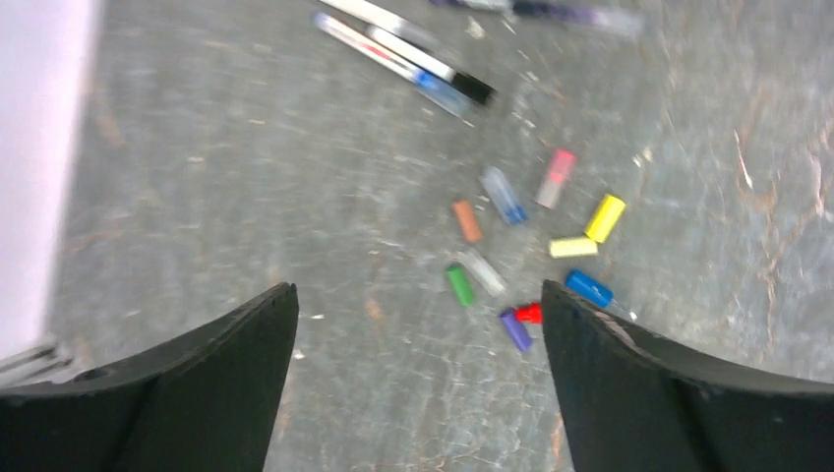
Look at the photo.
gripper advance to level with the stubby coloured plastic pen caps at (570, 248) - 10 cm
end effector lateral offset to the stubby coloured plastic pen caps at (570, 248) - Right: 10 cm
